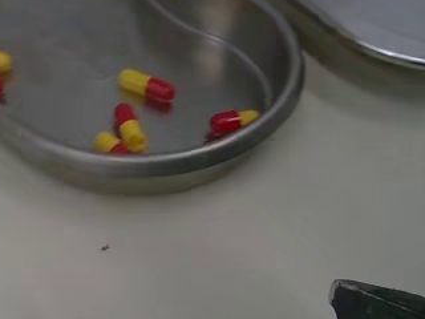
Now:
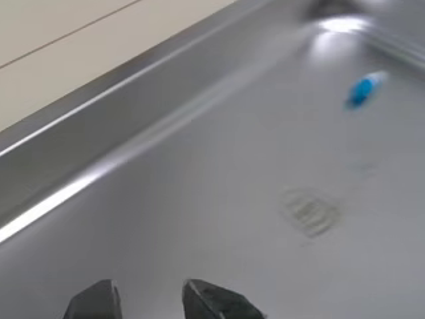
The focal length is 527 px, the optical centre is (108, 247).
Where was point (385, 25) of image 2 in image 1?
out of view
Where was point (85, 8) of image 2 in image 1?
out of view
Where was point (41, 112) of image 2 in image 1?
out of view
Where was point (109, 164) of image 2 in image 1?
out of view
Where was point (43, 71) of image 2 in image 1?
out of view
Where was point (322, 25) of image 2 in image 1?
out of view
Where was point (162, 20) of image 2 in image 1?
out of view
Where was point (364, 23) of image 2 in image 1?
out of view
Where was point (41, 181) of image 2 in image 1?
out of view
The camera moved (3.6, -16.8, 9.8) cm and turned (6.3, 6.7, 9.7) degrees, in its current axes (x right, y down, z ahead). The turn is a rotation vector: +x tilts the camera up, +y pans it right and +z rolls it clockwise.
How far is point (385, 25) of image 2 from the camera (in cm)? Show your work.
Match in image 1: out of view, so can't triangulate
Depth: about 27.1 cm
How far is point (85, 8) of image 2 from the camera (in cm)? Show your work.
Match in image 1: out of view, so can't triangulate
Depth: about 30.2 cm
